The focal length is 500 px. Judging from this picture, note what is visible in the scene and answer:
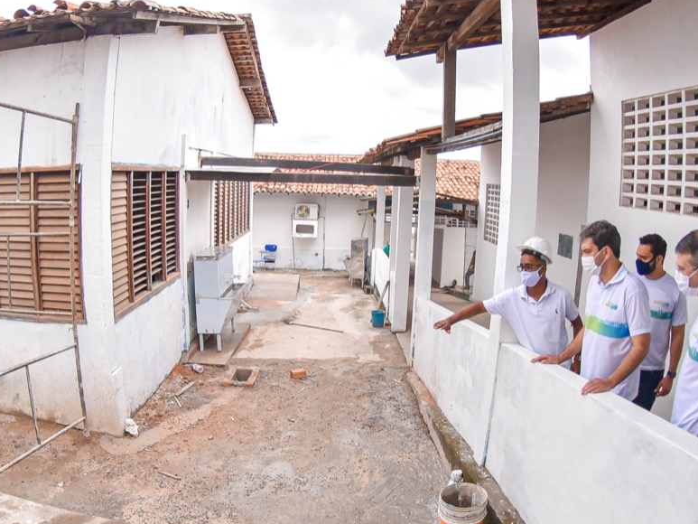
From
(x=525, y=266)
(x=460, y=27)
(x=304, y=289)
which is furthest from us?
(x=304, y=289)

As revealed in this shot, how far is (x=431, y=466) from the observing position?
17.3 feet

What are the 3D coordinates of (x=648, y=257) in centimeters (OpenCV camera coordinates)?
(210, -4, 346)

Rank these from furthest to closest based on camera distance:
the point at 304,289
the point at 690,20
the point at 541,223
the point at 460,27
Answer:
the point at 304,289 > the point at 541,223 > the point at 460,27 > the point at 690,20

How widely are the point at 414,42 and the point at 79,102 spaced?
4.08 meters

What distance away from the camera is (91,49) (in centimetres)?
531

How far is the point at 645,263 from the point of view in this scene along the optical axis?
353 centimetres

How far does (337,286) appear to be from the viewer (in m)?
15.3

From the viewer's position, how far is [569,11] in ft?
17.9

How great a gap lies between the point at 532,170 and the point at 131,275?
4.86m

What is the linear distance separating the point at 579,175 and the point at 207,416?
19.4ft

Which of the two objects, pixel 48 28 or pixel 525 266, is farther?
pixel 48 28

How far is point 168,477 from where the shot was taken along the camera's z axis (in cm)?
512

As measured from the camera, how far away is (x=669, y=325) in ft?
11.7

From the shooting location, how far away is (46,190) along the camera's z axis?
5.55 m

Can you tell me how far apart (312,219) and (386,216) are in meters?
3.36

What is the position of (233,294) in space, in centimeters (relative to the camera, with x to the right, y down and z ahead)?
(-209, 59, 911)

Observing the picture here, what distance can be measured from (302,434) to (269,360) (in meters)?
2.50

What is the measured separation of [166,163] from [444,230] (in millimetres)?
9467

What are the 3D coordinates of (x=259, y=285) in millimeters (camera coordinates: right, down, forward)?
(-2650, 675, 14899)

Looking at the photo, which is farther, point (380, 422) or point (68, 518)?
point (380, 422)

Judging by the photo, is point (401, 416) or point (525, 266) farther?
point (401, 416)

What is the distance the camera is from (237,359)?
842 cm
